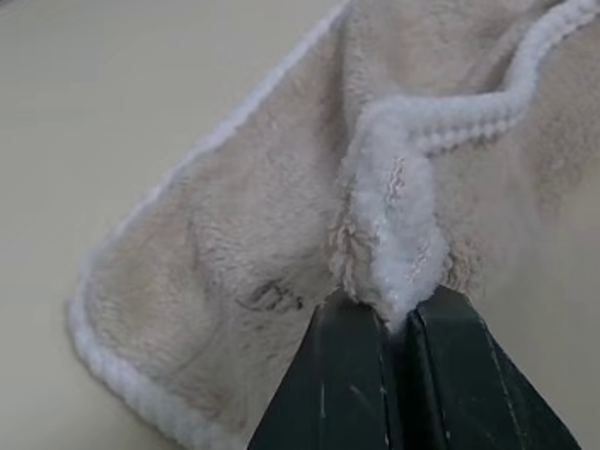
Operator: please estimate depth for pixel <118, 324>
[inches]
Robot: approx. 7.9 in
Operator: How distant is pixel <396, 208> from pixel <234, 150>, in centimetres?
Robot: approx. 16.3 cm
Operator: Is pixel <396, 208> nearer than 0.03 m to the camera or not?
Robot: no
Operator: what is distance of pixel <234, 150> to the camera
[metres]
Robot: approx. 0.242 m
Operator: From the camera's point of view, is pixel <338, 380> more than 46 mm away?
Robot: yes
